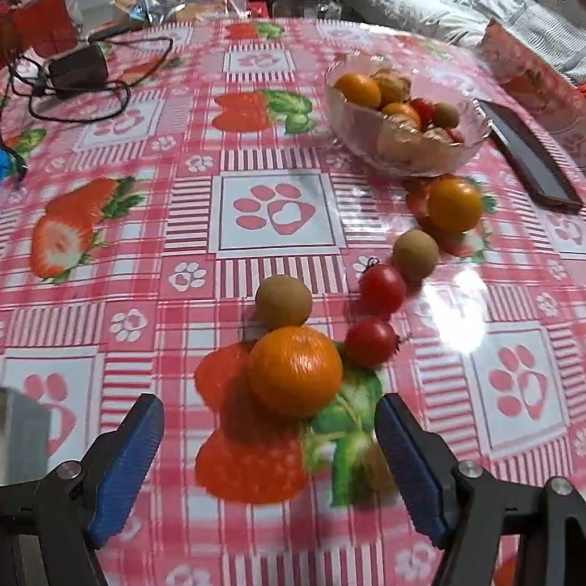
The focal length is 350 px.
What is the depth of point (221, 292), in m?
0.175
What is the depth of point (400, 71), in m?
0.226
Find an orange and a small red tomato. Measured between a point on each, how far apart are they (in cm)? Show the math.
Orange: pixel (294, 363), depth: about 12.6 cm
Small red tomato: pixel (369, 343), depth: about 14.6 cm
Difference across the image: about 3.5 cm
Depth difference = 14.6 - 12.6 = 2.0 cm
Distance = sqrt(difference across the image^2 + depth difference^2) = sqrt(3.5^2 + 2.0^2) = 4.0 cm
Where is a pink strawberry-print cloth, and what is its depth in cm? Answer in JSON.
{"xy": [499, 368], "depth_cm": 15.5}
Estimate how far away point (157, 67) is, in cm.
31.5
